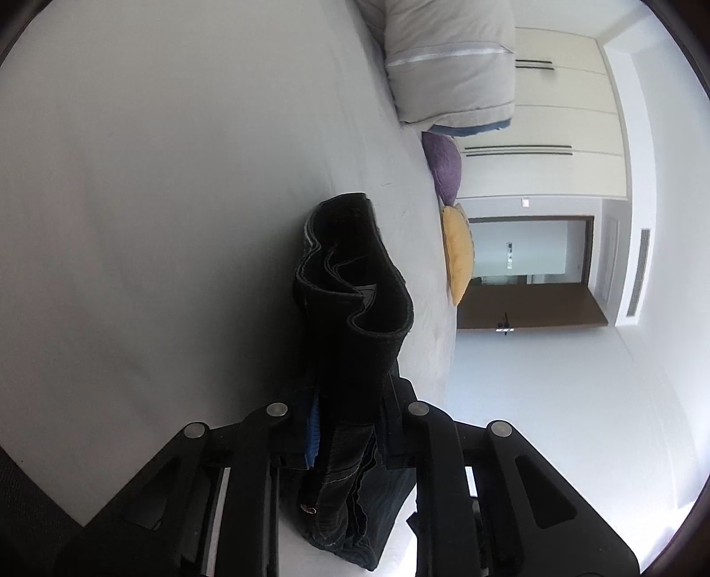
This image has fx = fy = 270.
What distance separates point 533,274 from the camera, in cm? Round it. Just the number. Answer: 337
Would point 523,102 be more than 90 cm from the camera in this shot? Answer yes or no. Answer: Yes.
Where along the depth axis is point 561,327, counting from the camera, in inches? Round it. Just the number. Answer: 84
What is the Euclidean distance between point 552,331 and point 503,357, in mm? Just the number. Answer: 714
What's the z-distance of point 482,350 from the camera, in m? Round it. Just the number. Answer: 2.36
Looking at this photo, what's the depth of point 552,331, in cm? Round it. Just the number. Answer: 227
